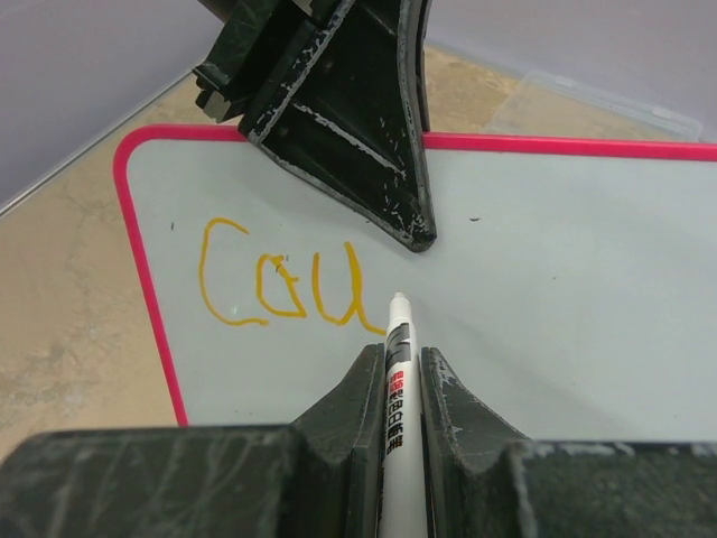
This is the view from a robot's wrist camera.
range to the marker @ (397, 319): 16.1 centimetres.
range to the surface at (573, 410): 22.9 centimetres.
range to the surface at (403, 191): 19.4 centimetres.
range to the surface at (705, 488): 3.0 centimetres.
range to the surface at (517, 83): 57.1 centimetres.
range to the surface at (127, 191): 23.2 centimetres.
